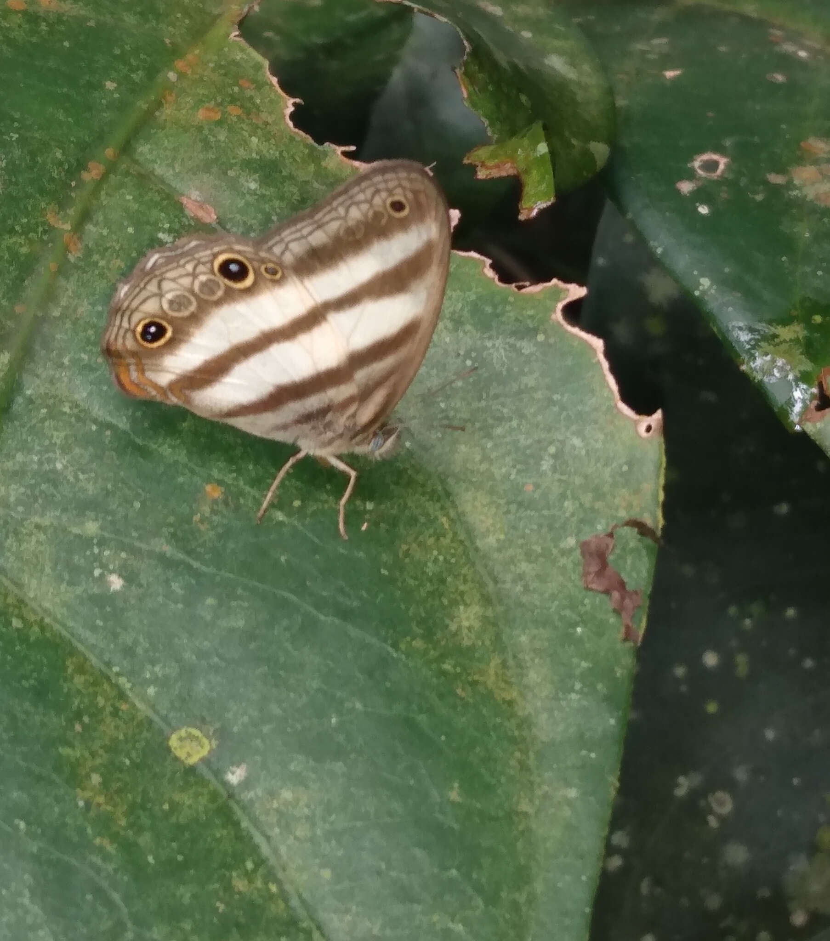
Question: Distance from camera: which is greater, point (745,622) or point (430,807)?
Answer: Point (745,622).

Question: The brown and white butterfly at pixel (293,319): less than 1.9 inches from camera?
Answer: No.

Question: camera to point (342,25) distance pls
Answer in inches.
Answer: 5.2 inches.

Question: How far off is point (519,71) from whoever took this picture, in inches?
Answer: 4.8 inches.

